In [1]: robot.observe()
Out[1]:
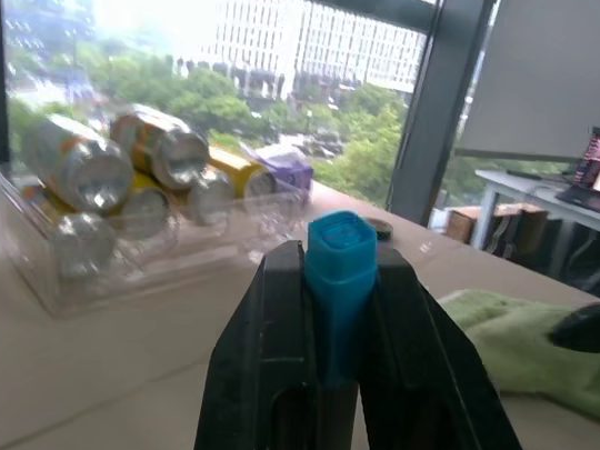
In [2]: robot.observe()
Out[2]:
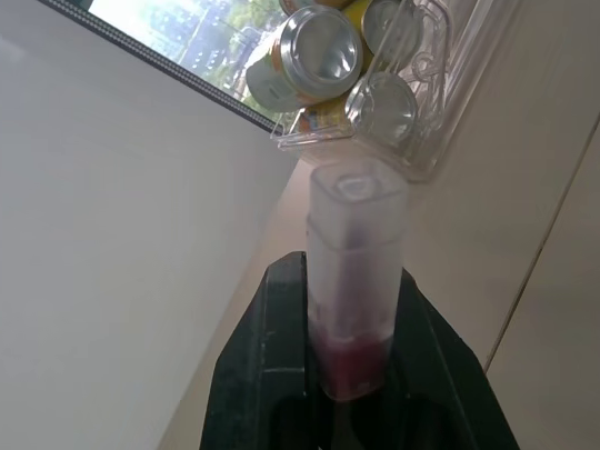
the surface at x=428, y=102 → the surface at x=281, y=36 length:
11.1 centimeters
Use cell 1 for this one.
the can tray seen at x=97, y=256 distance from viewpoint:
33.3 centimeters
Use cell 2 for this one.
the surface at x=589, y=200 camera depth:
19.6 centimeters
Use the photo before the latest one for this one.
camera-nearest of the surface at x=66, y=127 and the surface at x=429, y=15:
the surface at x=66, y=127
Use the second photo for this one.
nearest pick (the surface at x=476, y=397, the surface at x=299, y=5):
the surface at x=476, y=397
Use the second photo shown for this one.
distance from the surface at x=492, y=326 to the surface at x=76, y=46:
54.7 centimeters
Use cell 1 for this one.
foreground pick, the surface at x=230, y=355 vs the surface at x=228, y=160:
the surface at x=230, y=355
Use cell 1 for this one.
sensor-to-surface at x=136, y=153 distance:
39.8 centimeters
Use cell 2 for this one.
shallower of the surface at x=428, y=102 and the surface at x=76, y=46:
the surface at x=428, y=102
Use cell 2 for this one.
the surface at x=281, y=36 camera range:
30.5 centimeters
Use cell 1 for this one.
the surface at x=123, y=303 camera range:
36.0 centimeters
